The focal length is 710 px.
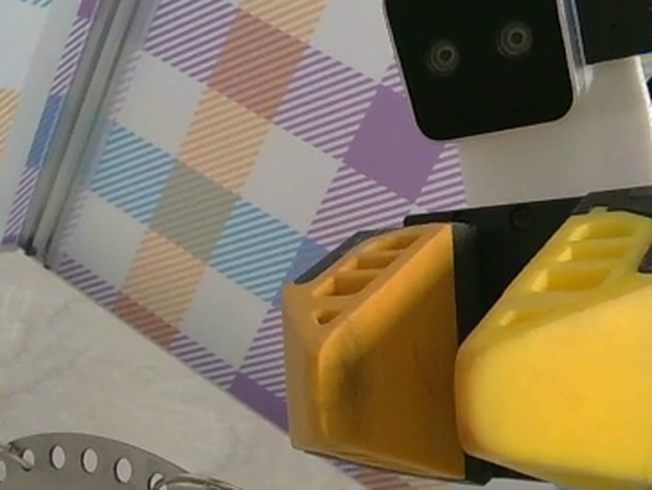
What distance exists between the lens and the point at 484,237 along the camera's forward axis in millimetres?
172

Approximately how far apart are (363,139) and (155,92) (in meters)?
0.250

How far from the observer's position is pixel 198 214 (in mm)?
805

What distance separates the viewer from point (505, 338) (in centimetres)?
9.4

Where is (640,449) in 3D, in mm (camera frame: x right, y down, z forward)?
(44, 29, 96)

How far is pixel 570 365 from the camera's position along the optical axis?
0.309 ft

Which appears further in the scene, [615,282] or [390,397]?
[390,397]

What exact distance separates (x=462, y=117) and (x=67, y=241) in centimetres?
77.5

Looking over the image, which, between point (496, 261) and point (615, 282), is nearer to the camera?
point (615, 282)

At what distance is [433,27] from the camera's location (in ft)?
0.568

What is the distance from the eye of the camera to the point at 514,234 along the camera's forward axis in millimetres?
169

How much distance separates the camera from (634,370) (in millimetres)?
96

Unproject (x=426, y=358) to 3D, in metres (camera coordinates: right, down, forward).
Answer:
(0.020, 0.023, 0.140)

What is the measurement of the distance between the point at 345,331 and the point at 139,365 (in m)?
0.617

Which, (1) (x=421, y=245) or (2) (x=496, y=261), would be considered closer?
(1) (x=421, y=245)

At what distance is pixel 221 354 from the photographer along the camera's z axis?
0.811 meters

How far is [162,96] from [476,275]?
27.35 inches
